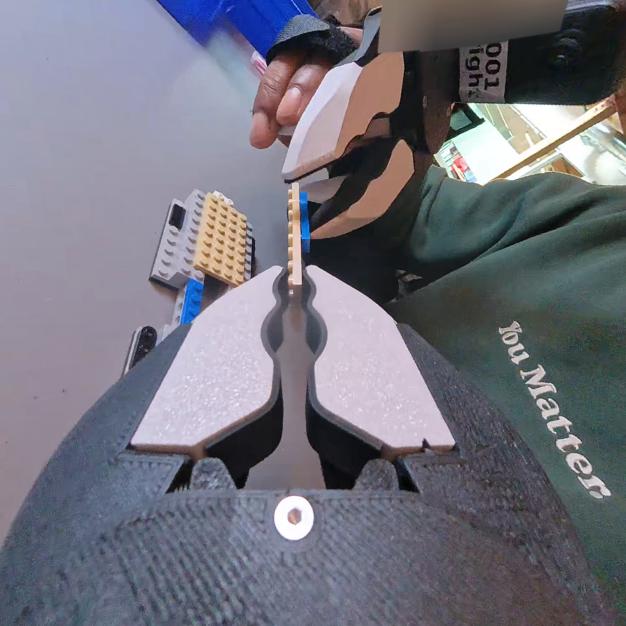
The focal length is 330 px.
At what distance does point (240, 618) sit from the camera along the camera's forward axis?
0.043 m

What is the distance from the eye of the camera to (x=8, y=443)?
106mm

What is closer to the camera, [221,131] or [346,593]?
[346,593]

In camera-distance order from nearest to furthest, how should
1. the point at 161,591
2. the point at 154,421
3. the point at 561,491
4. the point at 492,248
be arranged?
the point at 161,591 → the point at 154,421 → the point at 561,491 → the point at 492,248

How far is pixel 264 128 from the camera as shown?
163 mm

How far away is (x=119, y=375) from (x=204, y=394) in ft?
0.298

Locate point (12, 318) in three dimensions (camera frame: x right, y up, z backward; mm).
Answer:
(-115, -2, -119)

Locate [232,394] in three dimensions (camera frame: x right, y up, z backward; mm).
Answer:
(-19, -18, -74)

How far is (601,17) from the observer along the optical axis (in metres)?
0.139

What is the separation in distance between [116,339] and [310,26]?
17.1 centimetres

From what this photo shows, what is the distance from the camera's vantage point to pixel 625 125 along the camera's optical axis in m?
4.437

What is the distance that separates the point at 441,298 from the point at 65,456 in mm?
319

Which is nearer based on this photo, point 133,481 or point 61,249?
point 133,481

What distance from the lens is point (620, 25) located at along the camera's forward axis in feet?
0.453

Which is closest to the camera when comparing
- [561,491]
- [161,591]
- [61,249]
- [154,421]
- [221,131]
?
[161,591]

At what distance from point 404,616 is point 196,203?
209 mm

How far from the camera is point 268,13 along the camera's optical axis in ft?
1.685

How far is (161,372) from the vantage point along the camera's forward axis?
3.09 inches

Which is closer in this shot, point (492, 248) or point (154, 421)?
point (154, 421)

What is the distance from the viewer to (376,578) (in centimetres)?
4.7

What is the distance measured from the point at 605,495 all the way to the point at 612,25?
23.5 cm

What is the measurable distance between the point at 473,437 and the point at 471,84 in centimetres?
21.9

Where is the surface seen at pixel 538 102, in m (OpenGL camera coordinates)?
(0.122, 0.115, -0.179)
